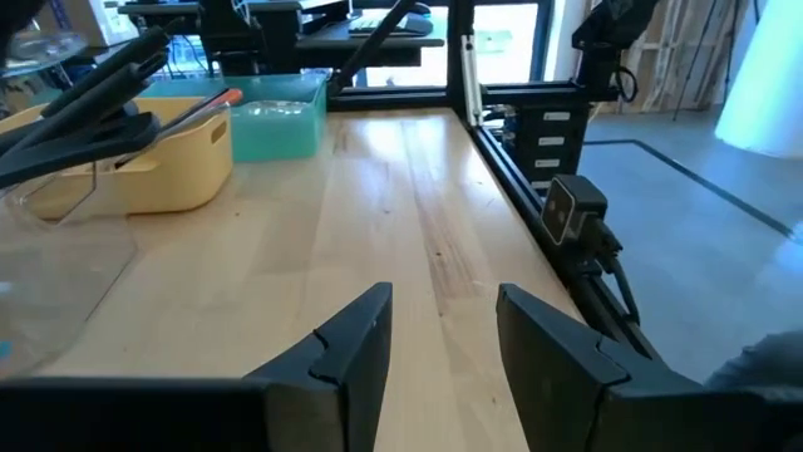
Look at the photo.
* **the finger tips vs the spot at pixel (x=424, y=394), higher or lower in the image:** Higher.
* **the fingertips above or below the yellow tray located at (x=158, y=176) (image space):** Below.
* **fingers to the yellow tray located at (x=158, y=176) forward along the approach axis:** 27.1 centimetres.
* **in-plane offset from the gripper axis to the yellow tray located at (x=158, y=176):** 23.9 centimetres to the left; 2.5 centimetres down.
